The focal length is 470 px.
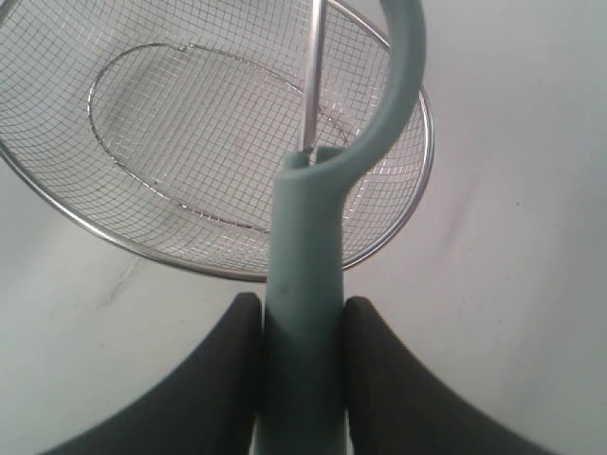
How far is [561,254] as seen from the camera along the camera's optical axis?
33.9cm

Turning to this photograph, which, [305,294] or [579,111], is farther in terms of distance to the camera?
[579,111]

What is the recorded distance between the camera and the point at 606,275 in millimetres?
335

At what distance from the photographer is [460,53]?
38.5cm

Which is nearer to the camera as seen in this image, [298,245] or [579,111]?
[298,245]

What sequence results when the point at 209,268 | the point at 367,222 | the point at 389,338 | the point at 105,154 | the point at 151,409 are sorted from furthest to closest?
the point at 105,154, the point at 367,222, the point at 209,268, the point at 389,338, the point at 151,409

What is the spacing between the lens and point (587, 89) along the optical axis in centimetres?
37.5

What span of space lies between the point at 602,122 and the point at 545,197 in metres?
0.080

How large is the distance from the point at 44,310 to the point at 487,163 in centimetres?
33.9

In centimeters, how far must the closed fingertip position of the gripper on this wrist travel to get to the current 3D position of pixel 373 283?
22.1

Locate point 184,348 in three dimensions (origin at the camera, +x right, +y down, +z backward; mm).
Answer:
(-81, 96, -321)

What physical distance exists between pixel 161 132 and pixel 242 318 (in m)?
0.293

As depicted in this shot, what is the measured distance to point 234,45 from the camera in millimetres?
382

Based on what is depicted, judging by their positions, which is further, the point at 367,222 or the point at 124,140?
the point at 124,140

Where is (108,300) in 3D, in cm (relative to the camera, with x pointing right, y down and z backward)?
(-13.6, 6.4, -33.0)

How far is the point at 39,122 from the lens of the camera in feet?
1.126

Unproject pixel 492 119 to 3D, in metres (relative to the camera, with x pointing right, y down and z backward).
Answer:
(0.149, -0.069, -0.369)

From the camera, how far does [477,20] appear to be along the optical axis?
393mm

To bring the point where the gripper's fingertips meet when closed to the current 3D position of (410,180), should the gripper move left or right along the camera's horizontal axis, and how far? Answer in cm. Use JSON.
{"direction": "right", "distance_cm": 6.7}

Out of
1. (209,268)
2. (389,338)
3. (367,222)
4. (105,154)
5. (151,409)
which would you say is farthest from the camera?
(105,154)

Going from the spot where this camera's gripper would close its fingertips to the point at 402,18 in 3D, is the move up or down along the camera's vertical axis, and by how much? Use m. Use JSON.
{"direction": "up", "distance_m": 0.080}

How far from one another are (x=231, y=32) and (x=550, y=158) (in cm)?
26.9

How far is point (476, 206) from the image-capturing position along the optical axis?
350 mm

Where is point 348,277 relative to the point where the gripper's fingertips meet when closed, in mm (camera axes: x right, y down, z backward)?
(32, 16, -217)

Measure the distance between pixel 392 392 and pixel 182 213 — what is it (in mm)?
294

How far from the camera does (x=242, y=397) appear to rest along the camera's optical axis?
0.245 ft

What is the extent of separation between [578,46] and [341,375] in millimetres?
409
